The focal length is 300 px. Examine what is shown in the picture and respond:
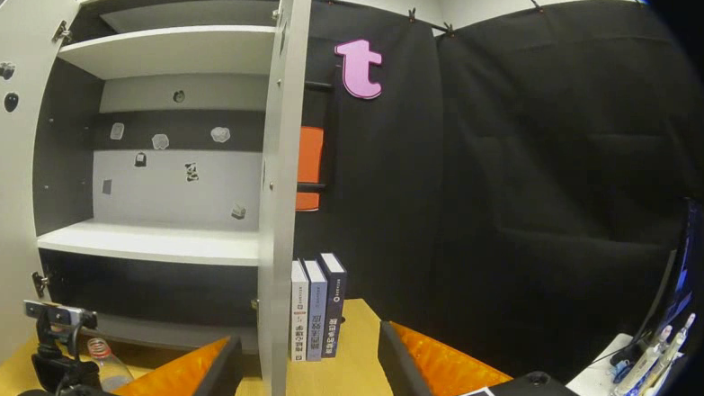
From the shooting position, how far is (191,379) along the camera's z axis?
0.261 ft

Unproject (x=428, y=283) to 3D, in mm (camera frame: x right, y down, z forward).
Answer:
(341, 405, 1162)

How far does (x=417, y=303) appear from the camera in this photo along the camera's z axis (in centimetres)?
115.8

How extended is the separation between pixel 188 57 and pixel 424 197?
968mm

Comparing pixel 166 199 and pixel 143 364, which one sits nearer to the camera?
pixel 143 364

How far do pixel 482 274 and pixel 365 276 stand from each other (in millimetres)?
452

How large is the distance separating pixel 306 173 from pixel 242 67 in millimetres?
441

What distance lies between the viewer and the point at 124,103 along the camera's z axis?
582 mm

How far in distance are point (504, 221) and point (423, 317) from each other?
1.955ft

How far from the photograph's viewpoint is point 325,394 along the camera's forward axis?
0.50 metres

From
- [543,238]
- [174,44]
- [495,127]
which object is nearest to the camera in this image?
[174,44]

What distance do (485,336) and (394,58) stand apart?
4.162 feet

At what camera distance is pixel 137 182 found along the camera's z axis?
24.74 inches

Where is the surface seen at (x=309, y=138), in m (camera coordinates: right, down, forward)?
(-0.136, -0.228, 0.936)

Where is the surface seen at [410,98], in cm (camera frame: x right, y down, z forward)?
(24.8, -45.2, 108.8)

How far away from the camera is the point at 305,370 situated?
590 millimetres

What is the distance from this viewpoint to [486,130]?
0.98 metres

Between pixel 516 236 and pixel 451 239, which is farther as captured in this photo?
pixel 451 239

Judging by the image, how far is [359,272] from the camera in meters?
1.07

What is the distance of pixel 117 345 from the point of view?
461mm

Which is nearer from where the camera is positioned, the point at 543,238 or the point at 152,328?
the point at 152,328

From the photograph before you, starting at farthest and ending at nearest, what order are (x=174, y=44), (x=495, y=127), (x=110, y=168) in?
(x=495, y=127)
(x=110, y=168)
(x=174, y=44)

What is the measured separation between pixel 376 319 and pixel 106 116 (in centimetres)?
113.4
